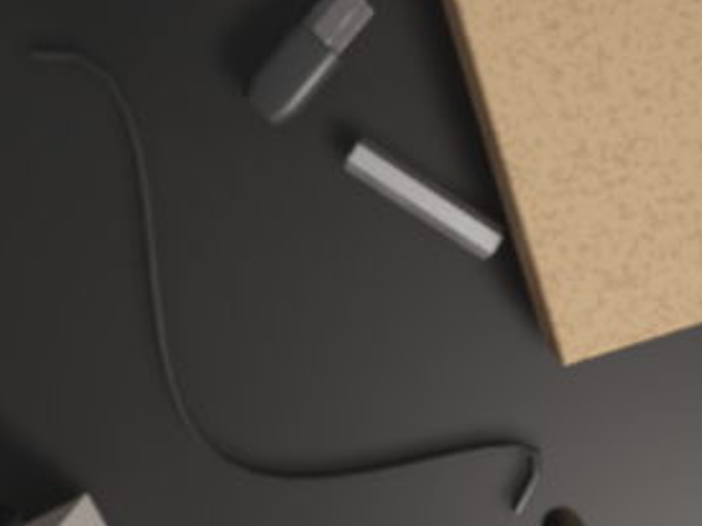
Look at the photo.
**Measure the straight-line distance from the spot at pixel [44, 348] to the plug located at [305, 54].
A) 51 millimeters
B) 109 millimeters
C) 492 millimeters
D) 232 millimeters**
B) 109 millimeters

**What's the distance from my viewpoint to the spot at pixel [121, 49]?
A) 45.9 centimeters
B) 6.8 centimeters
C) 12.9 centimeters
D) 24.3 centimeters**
D) 24.3 centimeters

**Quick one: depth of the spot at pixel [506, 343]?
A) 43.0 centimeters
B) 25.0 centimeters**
B) 25.0 centimeters

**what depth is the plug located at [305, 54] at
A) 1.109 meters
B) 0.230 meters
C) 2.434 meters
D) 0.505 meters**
B) 0.230 meters

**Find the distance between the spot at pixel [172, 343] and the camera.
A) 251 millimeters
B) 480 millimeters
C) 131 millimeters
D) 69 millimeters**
A) 251 millimeters

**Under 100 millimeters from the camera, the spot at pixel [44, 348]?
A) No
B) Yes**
A) No

